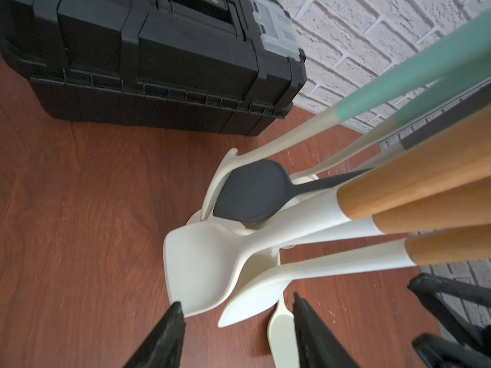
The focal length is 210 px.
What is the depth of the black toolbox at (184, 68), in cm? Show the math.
Physical span ≈ 39.2 cm
Edge pixels: (11, 68), (304, 68)
Span in pixels = 304 - 11 = 293 px
Distance from the camera = focal length · physical span / span in pixels = 210 · 39.2 / 293 = 28.1 cm
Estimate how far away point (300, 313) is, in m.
0.084
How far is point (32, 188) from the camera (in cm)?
27.6
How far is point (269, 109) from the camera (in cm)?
39.4
